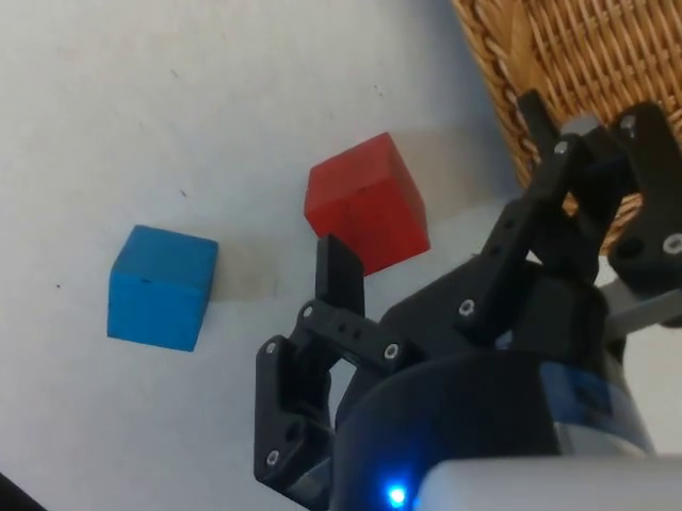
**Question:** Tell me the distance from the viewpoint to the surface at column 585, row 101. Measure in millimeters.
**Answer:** It's about 315 mm away.

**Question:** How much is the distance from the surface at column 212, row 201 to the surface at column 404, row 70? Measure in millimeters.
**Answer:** I'd say 132 mm.

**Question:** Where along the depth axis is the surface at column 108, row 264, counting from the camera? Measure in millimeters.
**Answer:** Depth: 405 mm.

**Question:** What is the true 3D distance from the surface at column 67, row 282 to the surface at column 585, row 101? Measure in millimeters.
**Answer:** Close to 321 mm.

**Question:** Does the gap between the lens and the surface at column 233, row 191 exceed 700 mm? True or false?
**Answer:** False.

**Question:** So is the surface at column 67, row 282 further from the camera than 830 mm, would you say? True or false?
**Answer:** False.

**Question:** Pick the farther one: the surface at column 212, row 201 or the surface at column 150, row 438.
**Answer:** The surface at column 150, row 438, I'd say.

